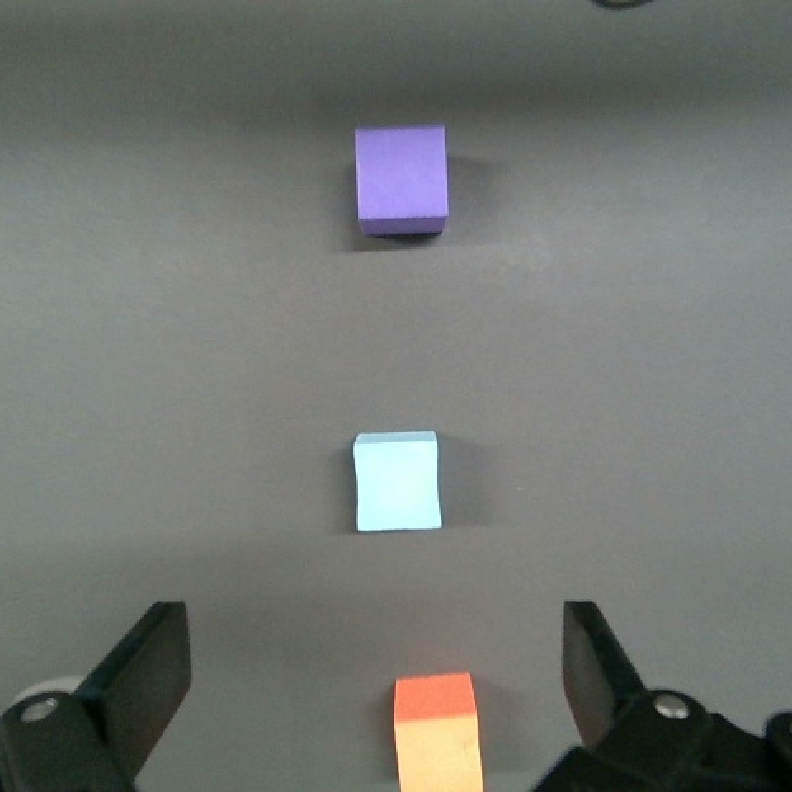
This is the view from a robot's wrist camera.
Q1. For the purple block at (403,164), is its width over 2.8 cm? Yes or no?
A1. Yes

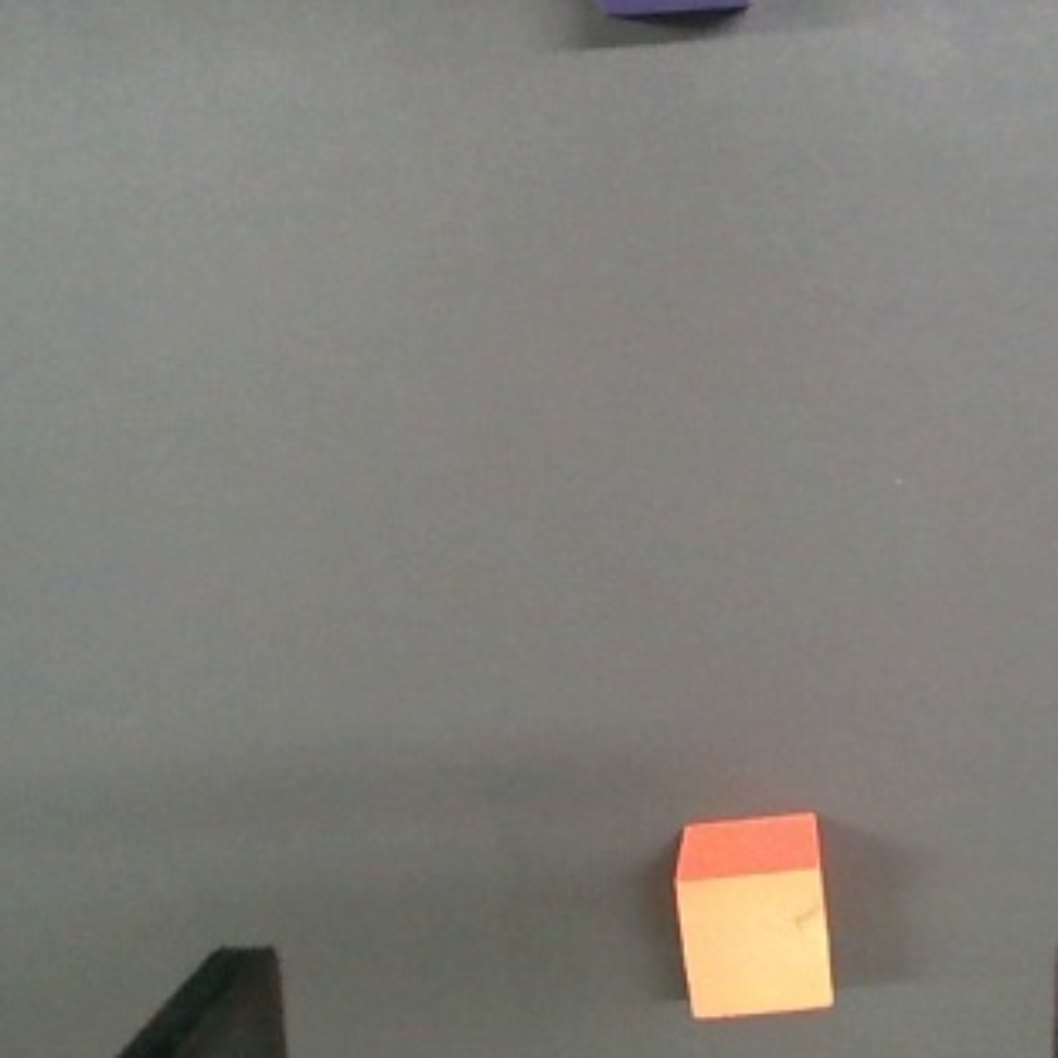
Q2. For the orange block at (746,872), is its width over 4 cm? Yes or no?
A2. Yes

